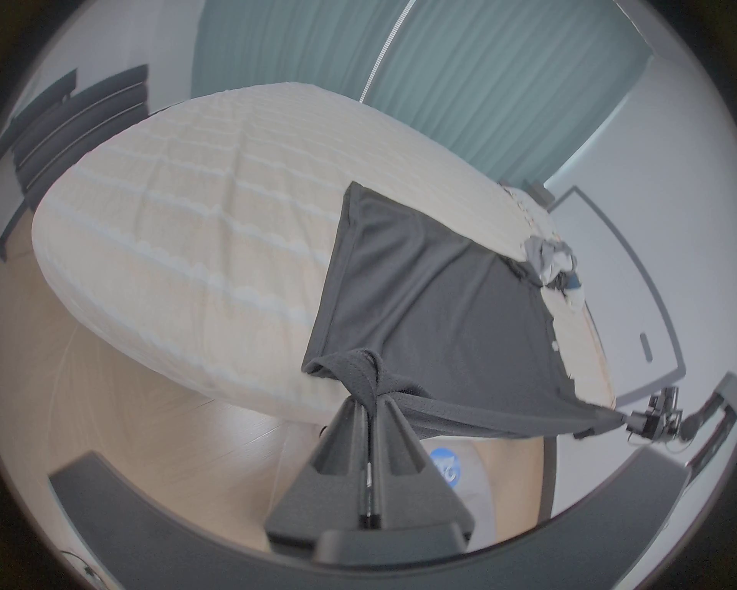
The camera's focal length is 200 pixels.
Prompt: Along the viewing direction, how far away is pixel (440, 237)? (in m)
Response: Close to 0.344 m.

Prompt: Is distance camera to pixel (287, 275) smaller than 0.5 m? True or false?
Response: true

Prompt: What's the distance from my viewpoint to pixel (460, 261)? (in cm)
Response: It's roughly 34.3 cm from the lens.

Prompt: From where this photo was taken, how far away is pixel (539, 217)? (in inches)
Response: It's about 38.7 in away.

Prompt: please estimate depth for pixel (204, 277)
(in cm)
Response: Roughly 15.5 cm from the viewpoint.

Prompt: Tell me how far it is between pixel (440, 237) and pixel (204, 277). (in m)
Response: Looks like 0.355 m.

